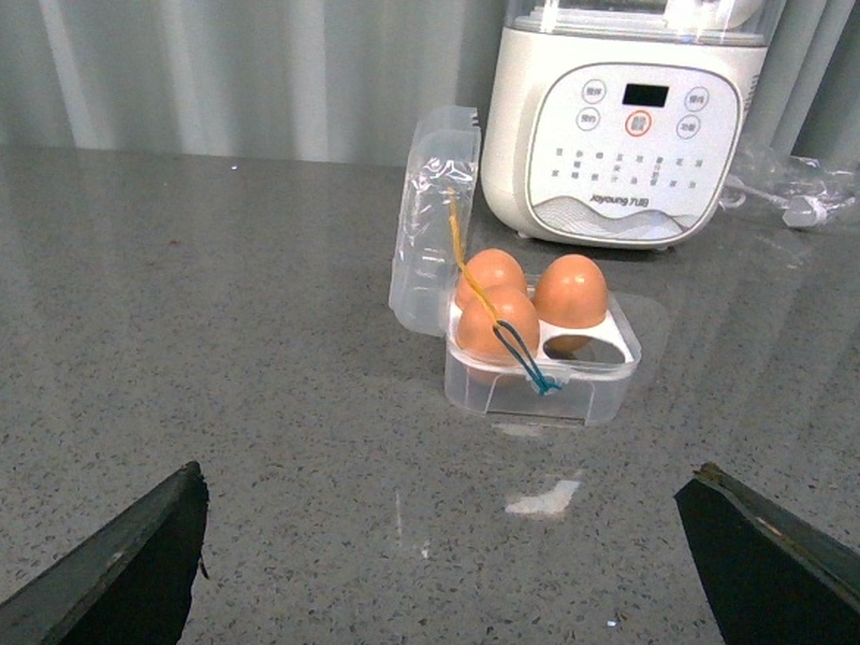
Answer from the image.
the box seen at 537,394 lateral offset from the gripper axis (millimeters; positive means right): 68
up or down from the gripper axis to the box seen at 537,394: down
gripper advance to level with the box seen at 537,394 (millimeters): 176
